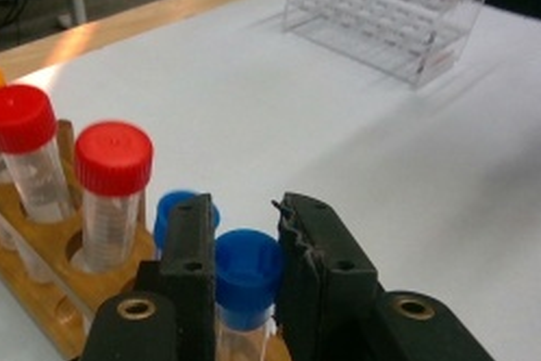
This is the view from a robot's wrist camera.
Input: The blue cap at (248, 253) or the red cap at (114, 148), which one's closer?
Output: blue cap
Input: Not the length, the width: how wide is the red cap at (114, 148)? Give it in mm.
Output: 20
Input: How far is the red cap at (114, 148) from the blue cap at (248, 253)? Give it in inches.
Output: 2.0
